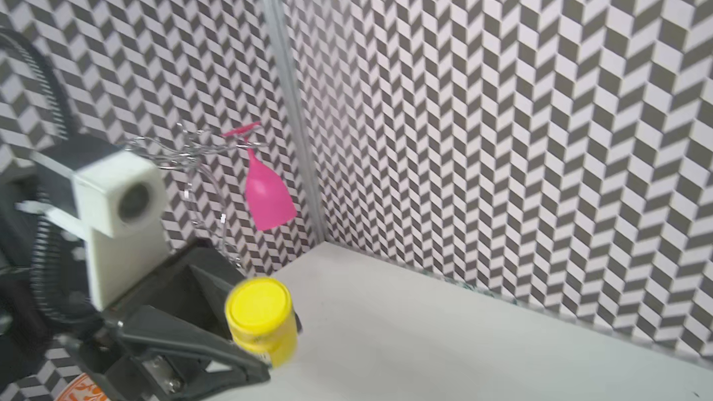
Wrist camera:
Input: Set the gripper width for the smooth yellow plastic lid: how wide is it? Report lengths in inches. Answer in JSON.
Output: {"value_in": 1.2}
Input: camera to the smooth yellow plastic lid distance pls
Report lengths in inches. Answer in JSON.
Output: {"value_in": 6.7}
